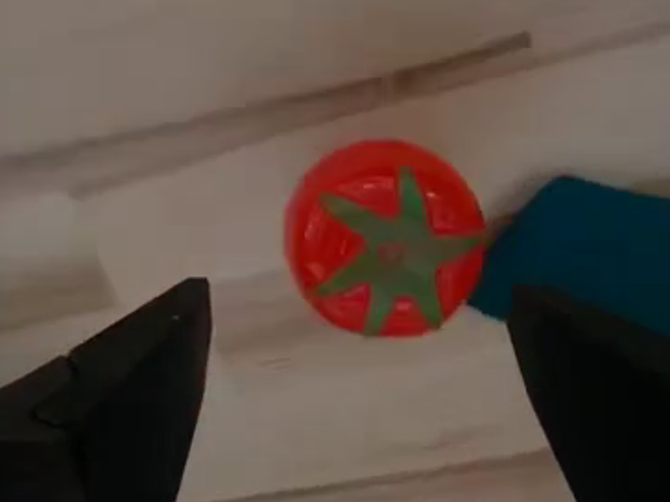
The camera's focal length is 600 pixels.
1. Estimate how far the red toy tomato sits to the left or right of the gripper tips. Give it in mm. Format: JSON Positive means right.
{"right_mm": 9}
2. Forward gap along the tool axis between gripper tips and the red toy tomato, in mm? Format: JSON
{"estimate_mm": 43}
